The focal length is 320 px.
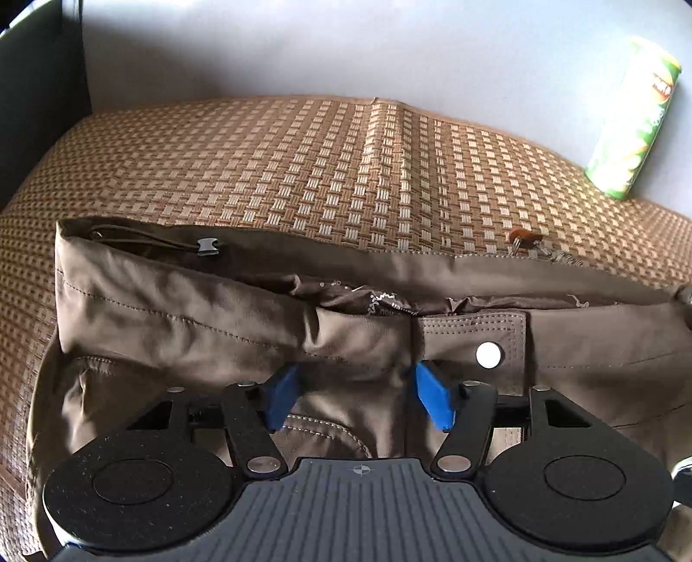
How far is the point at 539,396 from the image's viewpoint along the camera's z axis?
0.275 feet

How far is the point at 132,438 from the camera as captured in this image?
0.196ft

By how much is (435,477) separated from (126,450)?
0.070 m

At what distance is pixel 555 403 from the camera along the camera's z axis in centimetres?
7.9

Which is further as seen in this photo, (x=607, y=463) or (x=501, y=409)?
(x=501, y=409)

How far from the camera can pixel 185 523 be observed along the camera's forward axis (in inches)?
1.57

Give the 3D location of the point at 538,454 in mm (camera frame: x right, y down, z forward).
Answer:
(41, 35, 57)

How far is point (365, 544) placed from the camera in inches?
1.59

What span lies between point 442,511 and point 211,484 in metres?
0.044

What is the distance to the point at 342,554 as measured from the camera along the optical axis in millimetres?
38

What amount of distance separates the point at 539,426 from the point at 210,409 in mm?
91

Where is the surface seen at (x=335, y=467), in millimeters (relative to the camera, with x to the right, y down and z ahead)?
(-4, 36, 60)

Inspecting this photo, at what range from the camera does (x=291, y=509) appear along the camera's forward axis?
4.8cm

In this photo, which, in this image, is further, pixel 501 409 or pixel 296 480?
pixel 501 409

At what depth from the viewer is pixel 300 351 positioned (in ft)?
0.488

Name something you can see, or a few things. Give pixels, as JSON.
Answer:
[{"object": "woven mat", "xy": [302, 164]}]

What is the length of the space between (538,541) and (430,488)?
2.4 centimetres
